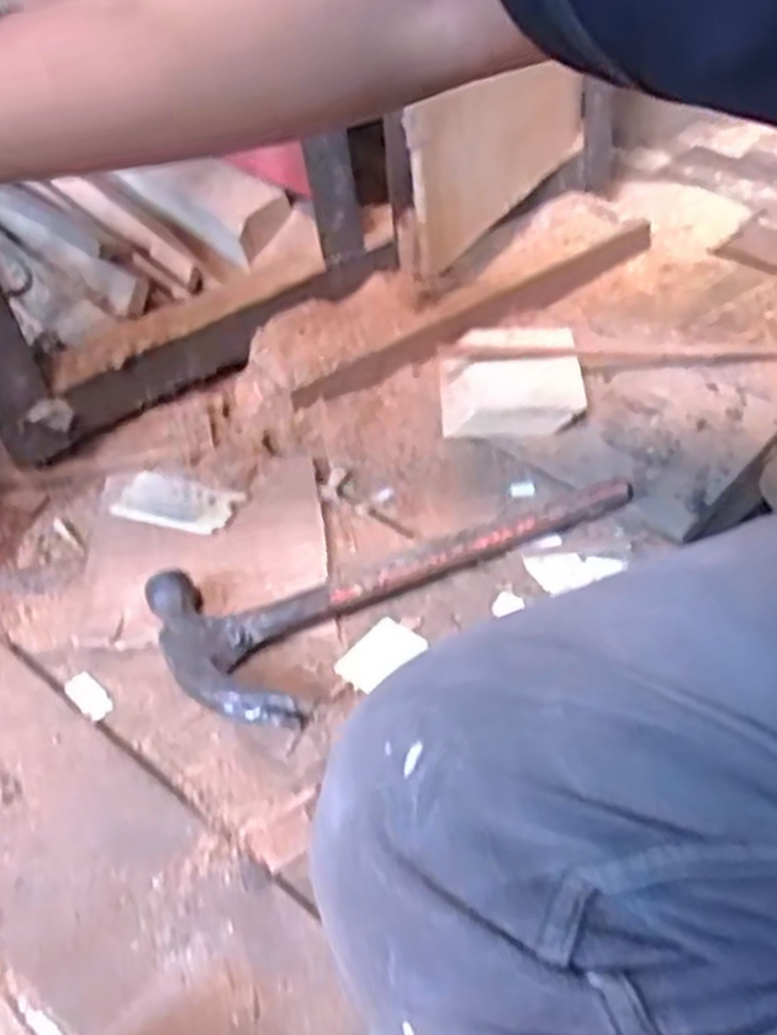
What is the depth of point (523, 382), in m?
0.703
